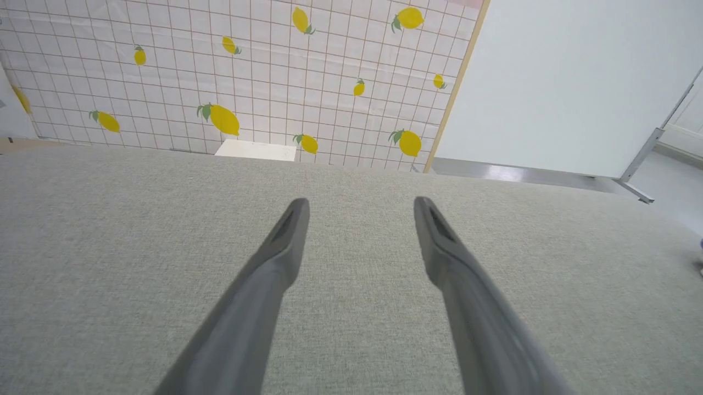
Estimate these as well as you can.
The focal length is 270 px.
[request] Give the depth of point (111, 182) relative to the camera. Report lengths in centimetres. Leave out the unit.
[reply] 26.9
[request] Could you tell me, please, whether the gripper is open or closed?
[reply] The gripper is open, with a gap between its two fingers.
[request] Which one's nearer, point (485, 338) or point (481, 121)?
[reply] point (485, 338)
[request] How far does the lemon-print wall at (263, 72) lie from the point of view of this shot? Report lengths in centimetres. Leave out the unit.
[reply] 73.9
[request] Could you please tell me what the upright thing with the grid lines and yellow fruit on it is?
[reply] It is a panel or wall covering printed with lemons on a white grid.
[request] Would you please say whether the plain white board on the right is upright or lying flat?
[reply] Standing upright
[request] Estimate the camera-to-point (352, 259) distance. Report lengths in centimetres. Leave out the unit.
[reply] 22.9
